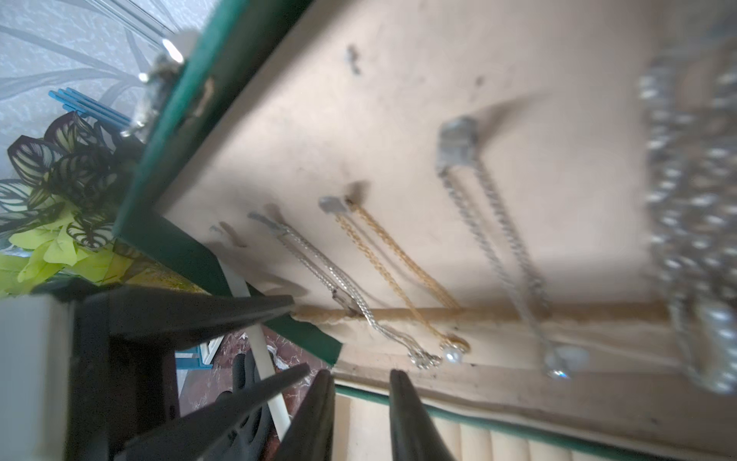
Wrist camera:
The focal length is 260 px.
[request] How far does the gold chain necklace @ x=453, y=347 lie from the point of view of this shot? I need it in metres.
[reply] Its depth is about 0.135 m.
